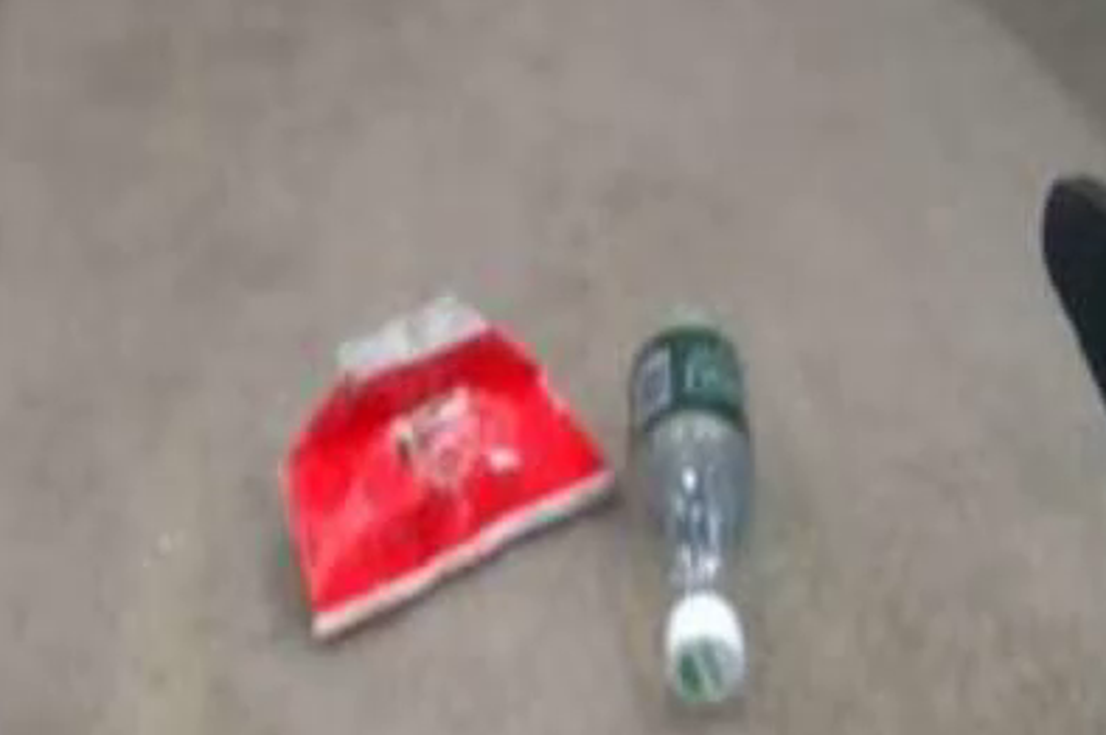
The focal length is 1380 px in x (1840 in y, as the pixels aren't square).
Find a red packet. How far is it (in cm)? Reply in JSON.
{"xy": [444, 447], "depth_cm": 67.3}
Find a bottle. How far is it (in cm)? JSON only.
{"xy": [686, 385], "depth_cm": 65.1}
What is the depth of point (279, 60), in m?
1.102
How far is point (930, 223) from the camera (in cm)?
85.2
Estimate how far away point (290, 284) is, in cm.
86.1
